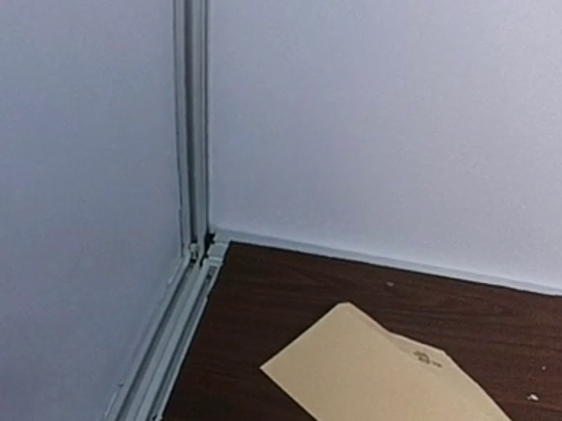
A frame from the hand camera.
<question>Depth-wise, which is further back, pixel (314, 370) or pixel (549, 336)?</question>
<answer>Pixel (549, 336).</answer>
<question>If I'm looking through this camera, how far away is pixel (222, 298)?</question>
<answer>52.5 centimeters.</answer>
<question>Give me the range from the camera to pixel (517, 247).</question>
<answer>58.0 centimeters.</answer>
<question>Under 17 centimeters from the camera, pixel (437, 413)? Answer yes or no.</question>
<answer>No.</answer>
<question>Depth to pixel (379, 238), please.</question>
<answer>61.0 centimeters.</answer>
